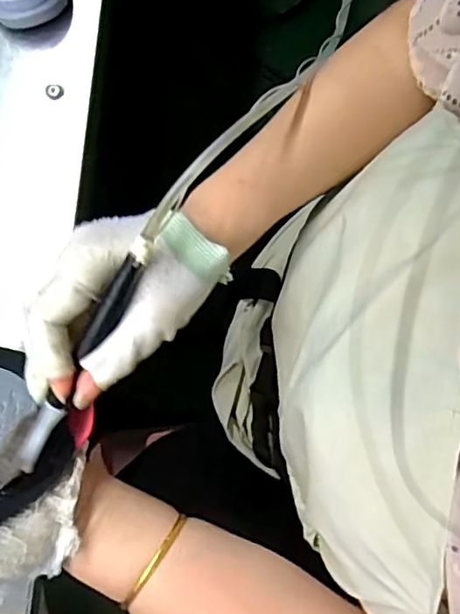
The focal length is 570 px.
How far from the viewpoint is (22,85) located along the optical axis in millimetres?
527

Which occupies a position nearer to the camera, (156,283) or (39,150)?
(156,283)

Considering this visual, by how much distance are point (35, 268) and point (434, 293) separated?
1.269 feet

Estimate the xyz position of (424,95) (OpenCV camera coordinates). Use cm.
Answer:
(11.8, -13.1, 33.5)

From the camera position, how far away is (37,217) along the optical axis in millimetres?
524

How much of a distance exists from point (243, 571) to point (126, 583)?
7.1 centimetres

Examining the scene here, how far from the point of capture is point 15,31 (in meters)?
0.526

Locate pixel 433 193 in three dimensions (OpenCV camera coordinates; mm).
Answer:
(91, -54, 257)

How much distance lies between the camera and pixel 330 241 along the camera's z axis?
327 mm

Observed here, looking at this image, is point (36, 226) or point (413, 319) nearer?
point (413, 319)

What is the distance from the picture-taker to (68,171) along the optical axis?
1.717ft

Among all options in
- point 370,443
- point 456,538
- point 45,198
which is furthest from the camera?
point 45,198

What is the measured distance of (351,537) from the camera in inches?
11.25

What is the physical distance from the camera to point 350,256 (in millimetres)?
302

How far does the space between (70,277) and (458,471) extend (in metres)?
0.195

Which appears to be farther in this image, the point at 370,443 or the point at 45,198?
the point at 45,198

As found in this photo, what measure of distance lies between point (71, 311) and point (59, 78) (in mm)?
336

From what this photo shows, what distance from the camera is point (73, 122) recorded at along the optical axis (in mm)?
524

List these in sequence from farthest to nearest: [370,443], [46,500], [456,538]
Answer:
[46,500] > [370,443] > [456,538]

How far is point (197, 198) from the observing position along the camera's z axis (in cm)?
32.4

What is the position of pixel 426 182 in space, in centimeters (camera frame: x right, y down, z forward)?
(9.1, -6.0, 26.3)

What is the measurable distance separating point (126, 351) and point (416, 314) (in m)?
0.146

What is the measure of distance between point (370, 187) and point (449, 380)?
106 millimetres
